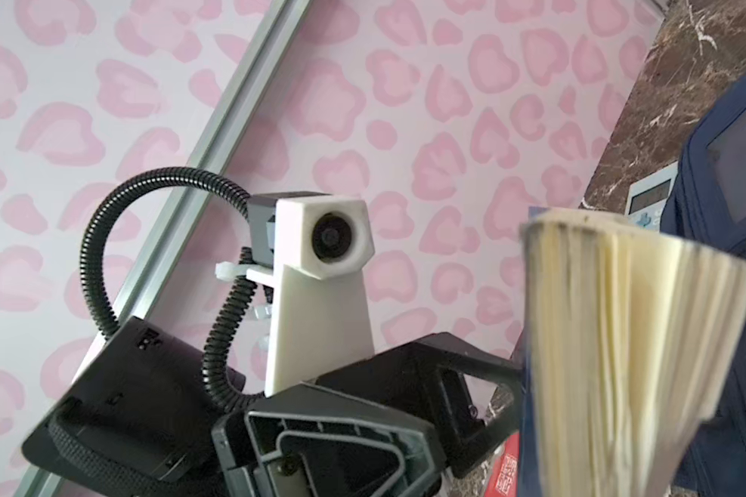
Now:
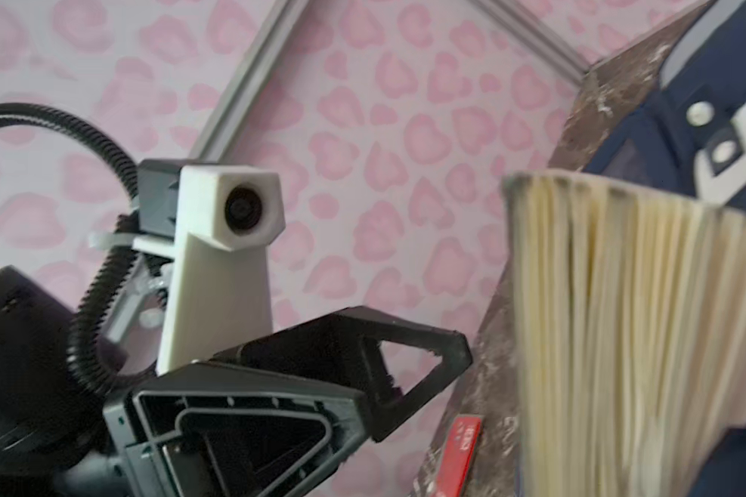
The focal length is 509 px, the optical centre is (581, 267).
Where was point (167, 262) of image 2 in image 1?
moved
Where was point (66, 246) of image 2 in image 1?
[106, 165]
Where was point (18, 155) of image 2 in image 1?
[49, 58]
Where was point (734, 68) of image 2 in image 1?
out of view
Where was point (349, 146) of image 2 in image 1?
[410, 67]
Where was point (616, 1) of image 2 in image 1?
out of view
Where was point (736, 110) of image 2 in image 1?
out of view
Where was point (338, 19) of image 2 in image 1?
out of view
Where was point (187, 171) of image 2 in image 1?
moved
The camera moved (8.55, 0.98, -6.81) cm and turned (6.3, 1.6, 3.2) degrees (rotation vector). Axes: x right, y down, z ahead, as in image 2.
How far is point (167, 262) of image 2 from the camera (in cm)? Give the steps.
Same point in image 1: it moved, so can't triangulate
Depth: about 21.3 cm
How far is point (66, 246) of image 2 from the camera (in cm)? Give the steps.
Same point in image 1: (106, 165)
Lens distortion: small
Without the rotation = (106, 165) rotated by (-6.3, -1.6, -3.2) degrees = (82, 247)
Disparity in x = 82 - 66 = 16 px
Pixels from centre = 82 - 581 = -499 px
Depth = (focal length * move right - pixels from centre * move ahead) / disparity = (509 * 8.55 - (-499) * (-6.81)) / 16 = (4351.95 - 3398.19) / 16 = 953.76 / 16 = 59.6 cm
